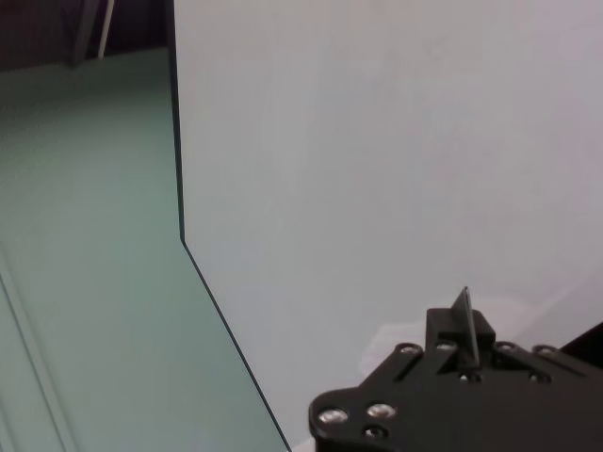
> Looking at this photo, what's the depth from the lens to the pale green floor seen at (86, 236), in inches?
66.0
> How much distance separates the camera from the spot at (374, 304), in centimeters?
39.3
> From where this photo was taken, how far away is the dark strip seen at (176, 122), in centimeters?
71.1
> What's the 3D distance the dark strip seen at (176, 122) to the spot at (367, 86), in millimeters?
453
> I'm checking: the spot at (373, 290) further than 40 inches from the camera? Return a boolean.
False
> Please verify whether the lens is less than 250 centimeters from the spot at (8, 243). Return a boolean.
True
